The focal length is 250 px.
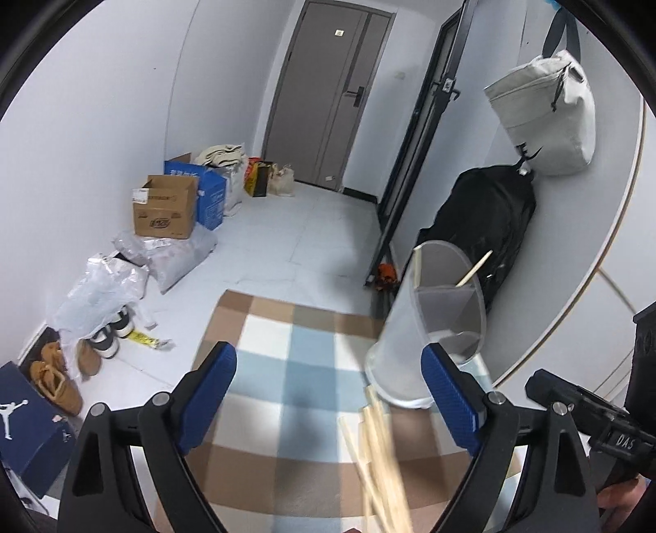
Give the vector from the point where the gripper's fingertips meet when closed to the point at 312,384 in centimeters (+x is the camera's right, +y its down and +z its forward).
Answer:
(-1.7, 9.1, 15.5)

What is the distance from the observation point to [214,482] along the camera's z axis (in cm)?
15.8

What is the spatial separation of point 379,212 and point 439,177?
1214 millimetres

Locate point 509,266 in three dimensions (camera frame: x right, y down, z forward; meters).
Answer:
(0.388, -0.028, 0.435)

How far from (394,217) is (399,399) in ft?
2.878

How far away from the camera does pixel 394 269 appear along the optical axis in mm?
1291

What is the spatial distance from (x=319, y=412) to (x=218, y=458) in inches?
4.88

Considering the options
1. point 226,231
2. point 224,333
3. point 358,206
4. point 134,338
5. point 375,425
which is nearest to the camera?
point 375,425

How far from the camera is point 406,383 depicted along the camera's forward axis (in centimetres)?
25.2

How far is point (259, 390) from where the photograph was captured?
25.8cm

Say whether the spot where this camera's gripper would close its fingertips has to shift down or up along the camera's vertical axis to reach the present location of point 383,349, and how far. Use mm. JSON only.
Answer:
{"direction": "down", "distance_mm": 45}

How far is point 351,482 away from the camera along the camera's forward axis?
194 mm

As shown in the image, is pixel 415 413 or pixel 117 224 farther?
pixel 117 224

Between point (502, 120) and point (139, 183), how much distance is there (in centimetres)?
126.5

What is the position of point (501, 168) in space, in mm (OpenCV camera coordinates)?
(403, -257, 439)

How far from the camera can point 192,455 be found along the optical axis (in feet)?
0.563

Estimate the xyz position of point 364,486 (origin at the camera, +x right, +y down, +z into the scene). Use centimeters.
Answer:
(3.8, 21.0, 19.1)

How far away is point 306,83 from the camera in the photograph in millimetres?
1861

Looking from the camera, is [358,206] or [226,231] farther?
[358,206]

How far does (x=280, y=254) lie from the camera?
50.49 inches

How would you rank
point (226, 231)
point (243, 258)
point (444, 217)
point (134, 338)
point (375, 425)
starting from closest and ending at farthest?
1. point (375, 425)
2. point (444, 217)
3. point (134, 338)
4. point (243, 258)
5. point (226, 231)

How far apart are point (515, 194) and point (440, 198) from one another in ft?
2.042

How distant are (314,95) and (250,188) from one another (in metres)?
1.155

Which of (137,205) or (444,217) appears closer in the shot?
(444,217)

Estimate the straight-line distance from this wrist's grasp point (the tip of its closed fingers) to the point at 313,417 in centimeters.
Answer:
16.8

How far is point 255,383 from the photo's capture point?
265 millimetres

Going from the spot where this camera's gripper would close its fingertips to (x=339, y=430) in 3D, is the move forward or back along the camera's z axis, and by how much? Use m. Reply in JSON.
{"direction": "forward", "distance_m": 0.113}
